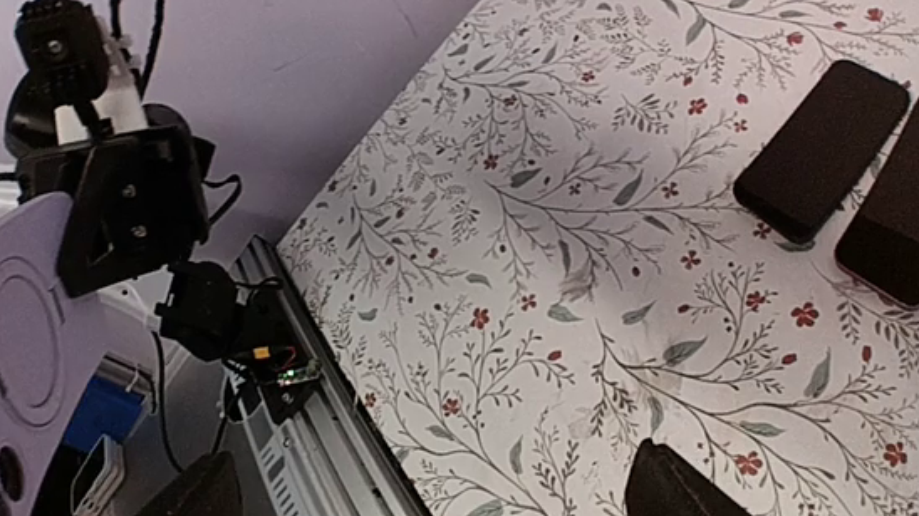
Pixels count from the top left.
1. Distance the end effector must still advance to draw level with the floral table cover at pixel 609,211? Roughly is fine. Say it as you would aloud.
Three hundred twenty-three millimetres.
2. Is the floral table cover at pixel 609,211 on the left or right of the gripper as seen in the photo?
Right.
